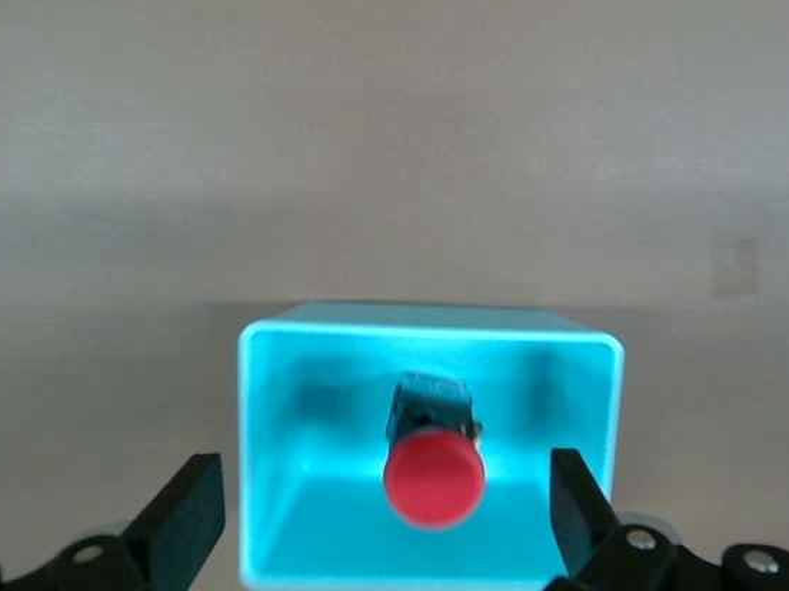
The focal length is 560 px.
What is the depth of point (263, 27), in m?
0.262
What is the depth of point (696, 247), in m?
0.282
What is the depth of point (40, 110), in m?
0.264
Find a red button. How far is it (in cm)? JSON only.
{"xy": [435, 477], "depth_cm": 20.4}
